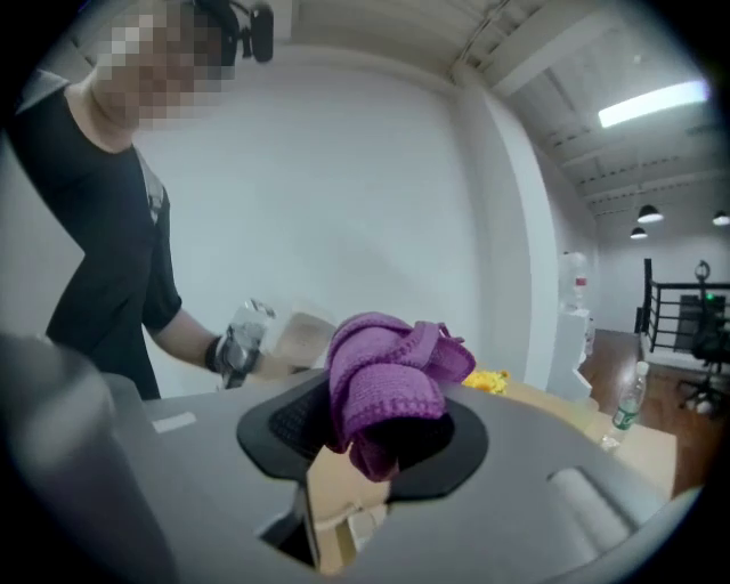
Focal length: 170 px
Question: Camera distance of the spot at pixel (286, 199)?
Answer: 61.8 centimetres.

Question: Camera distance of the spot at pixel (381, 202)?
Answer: 73.3 centimetres.

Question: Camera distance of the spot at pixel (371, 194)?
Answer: 71.8 centimetres.

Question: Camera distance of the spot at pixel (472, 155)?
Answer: 90.1 centimetres.

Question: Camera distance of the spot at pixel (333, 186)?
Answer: 66.9 centimetres.

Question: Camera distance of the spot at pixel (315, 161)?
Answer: 64.1 centimetres.

